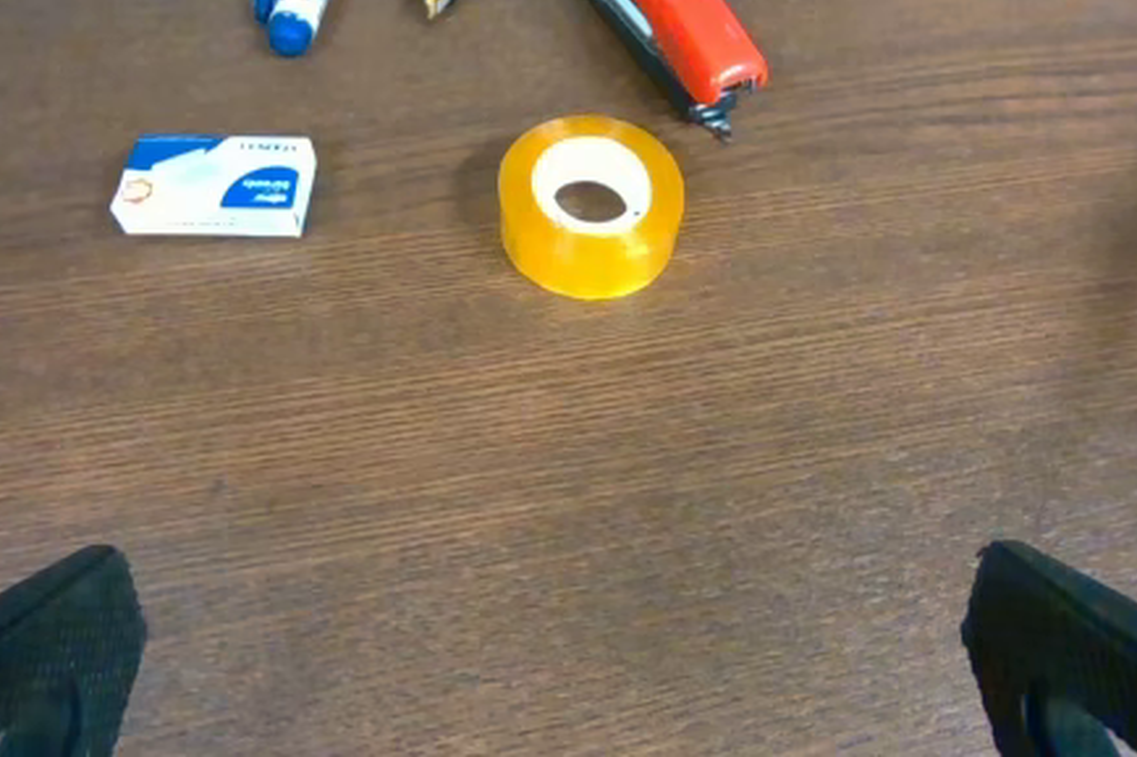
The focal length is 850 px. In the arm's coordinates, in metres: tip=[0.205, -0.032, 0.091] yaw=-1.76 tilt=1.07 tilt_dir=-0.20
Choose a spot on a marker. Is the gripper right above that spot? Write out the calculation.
Marker: pixel (292, 24)
Going straight down, the gripper lands at: (543, 728)
Offset right in the picture: about -0.090 m
Offset up in the picture: about 0.211 m
Picture right, in the arm's axes = (cos(yaw), sin(yaw)) = (cos(-1.76), sin(-1.76)) = (-0.188, -0.982)
Picture up, in the arm's axes = (-sin(yaw), cos(yaw)) = (0.982, -0.188)
Move = offset right * picture right + offset up * picture up = -0.090 * (-0.188, -0.982) + 0.211 * (0.982, -0.188) = (0.224, 0.049) m
Target = tip + move = (0.205, -0.032) + (0.224, 0.049) = (0.429, 0.017) m
Distance to move = sqrt(0.224^2 + 0.049^2) = 0.229 m
Lined up (within 0.02 m)? 0.229 >= 0.02, so no
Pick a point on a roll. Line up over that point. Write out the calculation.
Roll: pixel (582, 258)
Going straight down, the gripper lands at: (543, 728)
Offset right in the picture: about 0.008 m
Offset up in the picture: about 0.116 m
Picture right, in the arm's axes = (cos(yaw), sin(yaw)) = (cos(-1.76), sin(-1.76)) = (-0.188, -0.982)
Picture up, in the arm's axes = (-sin(yaw), cos(yaw)) = (0.982, -0.188)
Move = offset right * picture right + offset up * picture up = 0.008 * (-0.188, -0.982) + 0.116 * (0.982, -0.188) = (0.112, -0.030) m
Target = tip + move = (0.205, -0.032) + (0.112, -0.030) = (0.317, -0.062) m
Distance to move = sqrt(0.112^2 + (-0.030)^2) = 0.116 m
Already lined up (within 0.02 m)? 0.116 >= 0.02, so no
